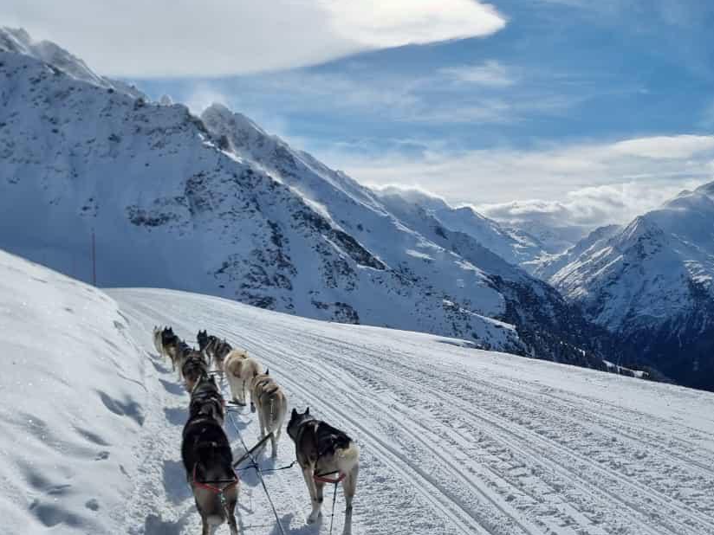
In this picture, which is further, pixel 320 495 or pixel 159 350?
pixel 159 350

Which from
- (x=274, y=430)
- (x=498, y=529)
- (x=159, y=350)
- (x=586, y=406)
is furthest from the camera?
(x=159, y=350)

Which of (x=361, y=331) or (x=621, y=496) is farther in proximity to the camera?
(x=361, y=331)

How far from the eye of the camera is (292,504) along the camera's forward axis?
28.7ft

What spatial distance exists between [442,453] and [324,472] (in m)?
3.18

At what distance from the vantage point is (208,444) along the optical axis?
745cm

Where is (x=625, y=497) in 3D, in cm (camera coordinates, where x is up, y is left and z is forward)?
(-299, -346, 844)

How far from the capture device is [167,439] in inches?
441

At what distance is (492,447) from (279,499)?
12.3ft

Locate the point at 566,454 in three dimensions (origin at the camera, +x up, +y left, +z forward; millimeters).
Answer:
(-2947, -3289, 10361)

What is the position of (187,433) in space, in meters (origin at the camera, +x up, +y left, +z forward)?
(-2.00, 2.01, 8.39)

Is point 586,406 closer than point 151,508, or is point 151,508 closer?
point 151,508

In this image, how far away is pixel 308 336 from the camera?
28.1 meters

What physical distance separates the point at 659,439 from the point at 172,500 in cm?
775

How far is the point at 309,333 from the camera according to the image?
29203 mm

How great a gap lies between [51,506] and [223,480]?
5.47ft

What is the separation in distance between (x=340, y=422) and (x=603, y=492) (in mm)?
5555

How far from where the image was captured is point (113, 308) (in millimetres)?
25822

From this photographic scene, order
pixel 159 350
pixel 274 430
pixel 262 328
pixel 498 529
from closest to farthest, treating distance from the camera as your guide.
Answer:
pixel 498 529 → pixel 274 430 → pixel 159 350 → pixel 262 328

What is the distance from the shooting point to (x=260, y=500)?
8938mm

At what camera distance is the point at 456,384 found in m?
16.4

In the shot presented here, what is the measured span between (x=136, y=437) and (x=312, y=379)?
7.46m

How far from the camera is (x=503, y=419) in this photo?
41.7 ft
